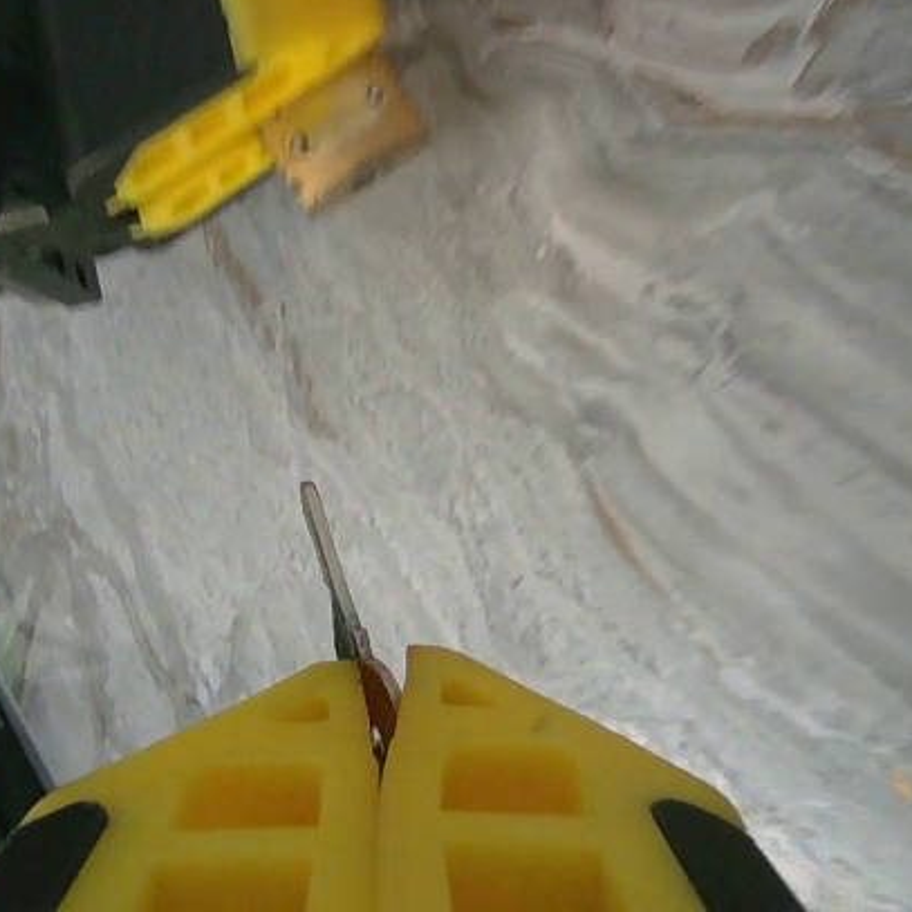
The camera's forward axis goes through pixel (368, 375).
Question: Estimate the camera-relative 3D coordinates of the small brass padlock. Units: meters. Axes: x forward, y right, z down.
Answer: (0.172, -0.002, -0.046)

